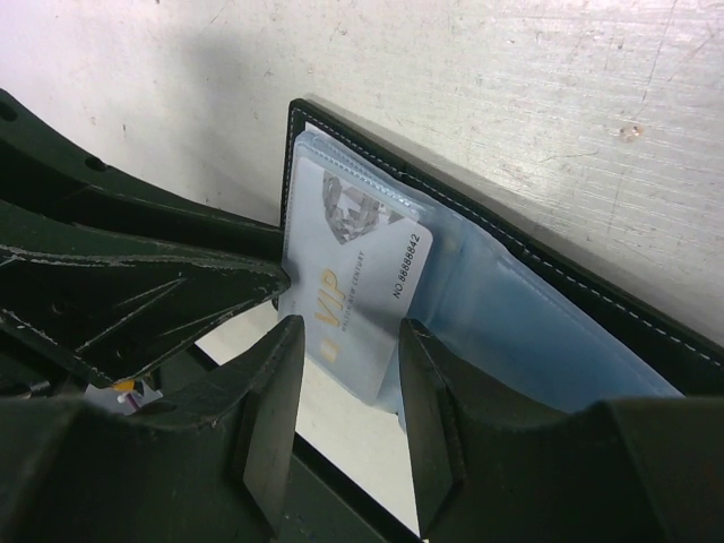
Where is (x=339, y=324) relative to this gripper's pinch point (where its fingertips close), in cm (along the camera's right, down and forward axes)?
(-0.5, 0.2, 2.1)

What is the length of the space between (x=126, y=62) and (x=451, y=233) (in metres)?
0.227

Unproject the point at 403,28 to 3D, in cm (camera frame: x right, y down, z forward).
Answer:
(1.3, -6.9, 12.8)

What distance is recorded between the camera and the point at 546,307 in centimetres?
11.5

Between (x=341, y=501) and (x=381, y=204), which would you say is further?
(x=341, y=501)

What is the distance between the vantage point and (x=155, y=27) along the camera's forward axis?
0.217 metres

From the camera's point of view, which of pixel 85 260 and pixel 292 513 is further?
pixel 292 513

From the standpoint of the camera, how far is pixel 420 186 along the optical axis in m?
0.134

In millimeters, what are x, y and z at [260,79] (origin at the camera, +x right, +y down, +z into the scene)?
(-39, -76, 177)

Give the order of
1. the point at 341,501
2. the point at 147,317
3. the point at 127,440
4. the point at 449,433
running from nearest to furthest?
1. the point at 127,440
2. the point at 449,433
3. the point at 147,317
4. the point at 341,501

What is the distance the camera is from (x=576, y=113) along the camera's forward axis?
10.4cm

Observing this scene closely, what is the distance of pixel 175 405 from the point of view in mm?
73

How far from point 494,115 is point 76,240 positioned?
134 mm

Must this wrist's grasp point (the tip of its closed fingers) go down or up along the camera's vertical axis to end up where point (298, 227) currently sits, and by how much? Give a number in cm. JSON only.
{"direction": "up", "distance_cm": 3.4}

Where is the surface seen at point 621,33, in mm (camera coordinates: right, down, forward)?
(56, -50, 93)

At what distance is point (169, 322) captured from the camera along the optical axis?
172 millimetres

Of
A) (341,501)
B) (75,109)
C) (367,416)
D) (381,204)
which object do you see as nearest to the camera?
(381,204)

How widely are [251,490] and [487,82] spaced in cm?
10.9

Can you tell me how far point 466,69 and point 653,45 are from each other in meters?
0.043

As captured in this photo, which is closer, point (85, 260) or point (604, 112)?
point (604, 112)

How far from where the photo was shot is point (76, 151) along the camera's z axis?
0.169m

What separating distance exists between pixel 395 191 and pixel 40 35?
34.8cm

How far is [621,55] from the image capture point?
0.095m

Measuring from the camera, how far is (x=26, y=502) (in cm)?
2.9

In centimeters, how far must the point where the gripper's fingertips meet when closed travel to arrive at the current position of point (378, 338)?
1.4

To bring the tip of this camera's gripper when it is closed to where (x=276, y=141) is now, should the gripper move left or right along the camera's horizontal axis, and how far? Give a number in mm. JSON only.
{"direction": "left", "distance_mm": 31}

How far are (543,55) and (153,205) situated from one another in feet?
0.458
